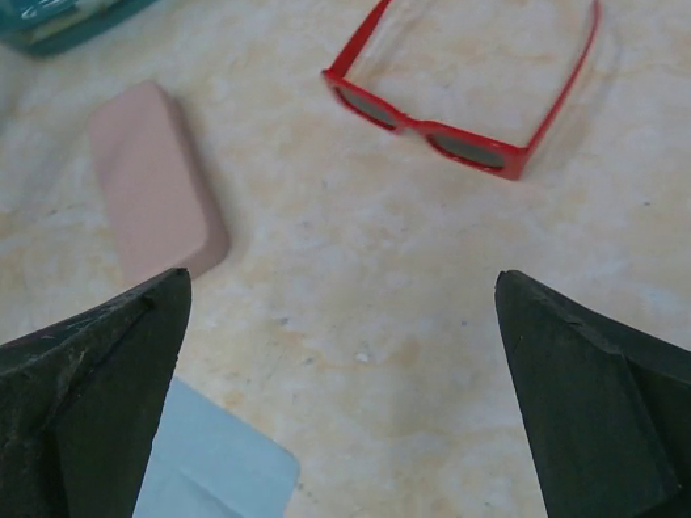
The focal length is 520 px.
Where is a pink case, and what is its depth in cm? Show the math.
Pixel: (163, 210)
Opposite edges: (105, 198), (200, 170)
Size in pixels = √((200 - 105)² + (198 - 170)²) = 99 px
Physical size ≈ 7.2 cm
Depth = focal length × physical size / size in pixels = 520 × 7.2 / 99 = 37.8 cm
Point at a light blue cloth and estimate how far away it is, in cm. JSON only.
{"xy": [213, 468], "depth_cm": 30.4}
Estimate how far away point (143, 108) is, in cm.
38.7
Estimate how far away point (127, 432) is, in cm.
10.7
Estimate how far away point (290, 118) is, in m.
0.386
